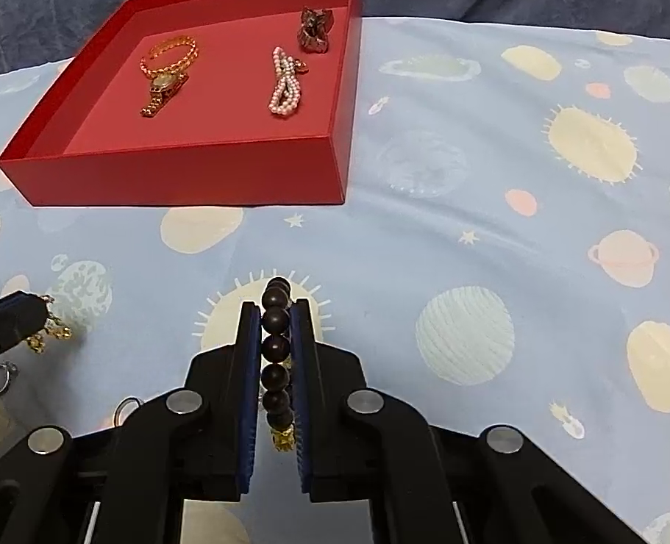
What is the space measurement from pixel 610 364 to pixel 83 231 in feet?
1.02

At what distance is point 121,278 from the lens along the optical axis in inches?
9.47

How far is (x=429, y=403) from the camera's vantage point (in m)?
0.19

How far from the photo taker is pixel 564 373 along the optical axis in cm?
18.2

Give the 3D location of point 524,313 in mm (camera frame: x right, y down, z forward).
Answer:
(90, 22, 201)

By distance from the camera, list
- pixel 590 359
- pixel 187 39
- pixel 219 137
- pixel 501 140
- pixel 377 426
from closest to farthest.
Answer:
pixel 377 426, pixel 590 359, pixel 501 140, pixel 219 137, pixel 187 39

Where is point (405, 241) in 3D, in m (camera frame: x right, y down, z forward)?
(0.036, -0.015, 0.229)

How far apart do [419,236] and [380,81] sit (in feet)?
0.43

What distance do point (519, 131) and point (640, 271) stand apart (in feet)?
0.38

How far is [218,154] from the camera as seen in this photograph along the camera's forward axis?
218mm

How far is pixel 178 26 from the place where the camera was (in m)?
0.39

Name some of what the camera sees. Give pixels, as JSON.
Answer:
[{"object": "bead bracelet", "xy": [276, 351]}]

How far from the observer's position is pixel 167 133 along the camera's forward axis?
304 mm

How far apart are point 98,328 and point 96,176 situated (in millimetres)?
95

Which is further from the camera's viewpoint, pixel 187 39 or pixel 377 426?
pixel 187 39

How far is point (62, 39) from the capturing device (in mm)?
804

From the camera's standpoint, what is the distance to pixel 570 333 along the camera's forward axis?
19.1cm

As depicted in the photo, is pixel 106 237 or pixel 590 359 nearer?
pixel 590 359
